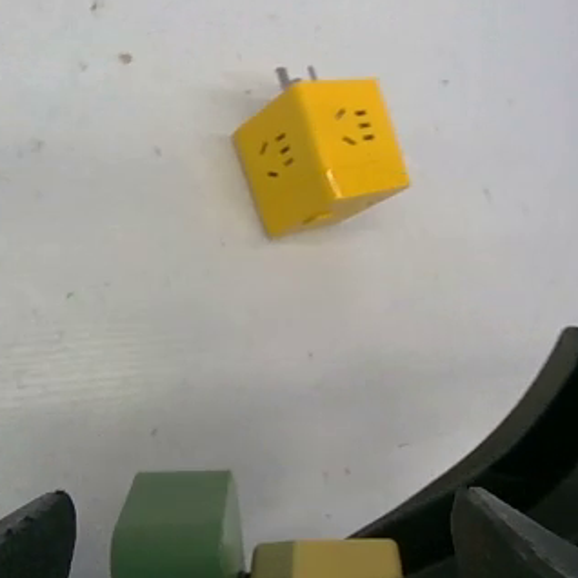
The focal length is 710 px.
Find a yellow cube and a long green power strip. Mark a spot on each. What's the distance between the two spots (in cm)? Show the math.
Yellow cube: at (318, 151), depth ≈ 33.1 cm
Long green power strip: at (177, 549), depth ≈ 17.7 cm
Offset in the image plane ≈ 15.5 cm
Depth offset = 33.1 − 17.7 = 15.4 cm
Total distance = √(offset in the image plane² + depth offset²) = √(15.5² + 15.4²) = 21.8 cm
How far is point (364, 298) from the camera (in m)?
0.41
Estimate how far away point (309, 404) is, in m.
0.38
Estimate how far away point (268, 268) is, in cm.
37.5
